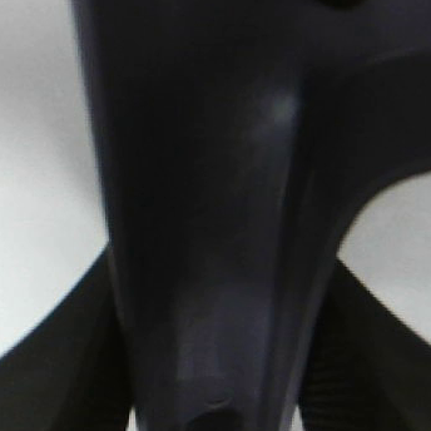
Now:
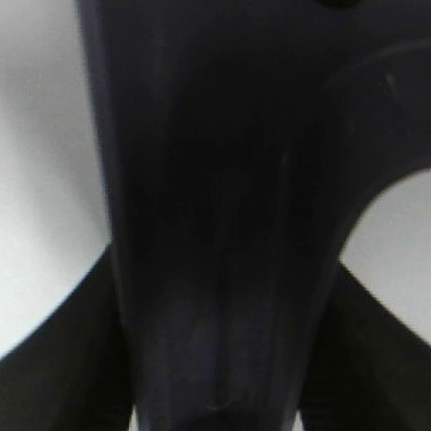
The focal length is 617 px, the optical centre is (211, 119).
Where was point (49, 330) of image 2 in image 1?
on the gripper
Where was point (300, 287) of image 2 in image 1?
on the gripper
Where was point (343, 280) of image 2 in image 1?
on the gripper
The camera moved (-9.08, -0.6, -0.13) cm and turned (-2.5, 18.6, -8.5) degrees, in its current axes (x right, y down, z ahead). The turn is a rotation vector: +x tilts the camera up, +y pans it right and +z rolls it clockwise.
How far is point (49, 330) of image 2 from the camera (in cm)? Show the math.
Match in image 1: it moves with the camera, so can't triangulate
Depth ≈ 8.4 cm
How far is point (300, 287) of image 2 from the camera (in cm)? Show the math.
Match in image 1: it moves with the camera, so can't triangulate
Depth ≈ 11.0 cm
